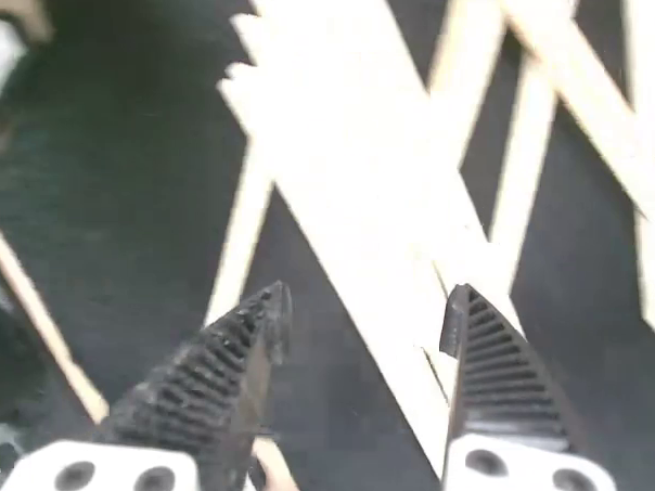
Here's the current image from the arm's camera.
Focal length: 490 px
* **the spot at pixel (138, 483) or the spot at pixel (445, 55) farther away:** The spot at pixel (445, 55)
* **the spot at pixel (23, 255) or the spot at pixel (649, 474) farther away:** The spot at pixel (649, 474)
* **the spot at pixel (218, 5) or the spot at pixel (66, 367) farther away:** The spot at pixel (66, 367)
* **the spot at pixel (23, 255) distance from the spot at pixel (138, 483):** 132 mm
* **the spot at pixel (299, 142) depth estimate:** 170 mm
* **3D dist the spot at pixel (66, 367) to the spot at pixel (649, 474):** 245 mm
